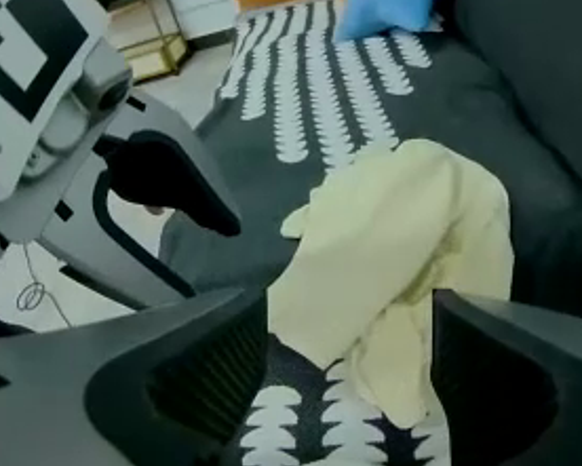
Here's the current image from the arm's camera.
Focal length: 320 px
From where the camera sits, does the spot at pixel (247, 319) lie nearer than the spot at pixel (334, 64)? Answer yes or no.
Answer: yes
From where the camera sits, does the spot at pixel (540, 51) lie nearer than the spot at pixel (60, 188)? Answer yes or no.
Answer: no
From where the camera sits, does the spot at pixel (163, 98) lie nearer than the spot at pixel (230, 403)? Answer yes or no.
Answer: no
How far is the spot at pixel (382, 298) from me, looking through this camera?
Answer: approx. 24.7cm
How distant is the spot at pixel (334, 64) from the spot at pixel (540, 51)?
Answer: approx. 36.9cm
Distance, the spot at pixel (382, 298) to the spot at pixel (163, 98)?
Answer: approx. 161.5cm
